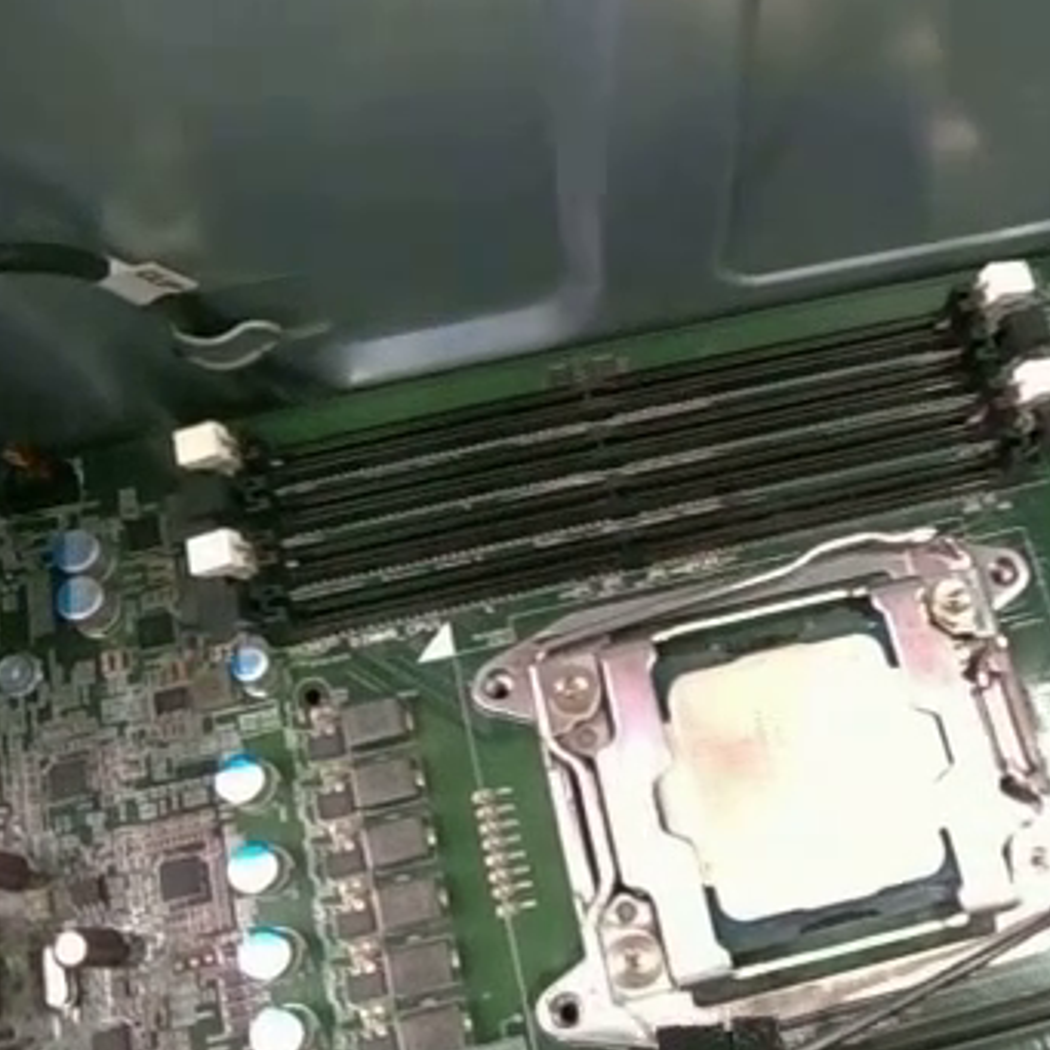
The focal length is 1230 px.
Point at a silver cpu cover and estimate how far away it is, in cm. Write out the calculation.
Location: (802, 795)
Edge pixels: (562, 832), (1035, 736)
Span in pixels = sqrt((1035 - 562)**2 + (832 - 736)**2) = 483 px
Actual span ~ 8.3 cm
Distance = focal length * actual span / span in pixels = 1230 * 8.3 / 483 = 21.1 cm
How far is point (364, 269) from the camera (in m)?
0.204
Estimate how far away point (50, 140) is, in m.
0.160
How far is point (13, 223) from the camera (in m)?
0.172
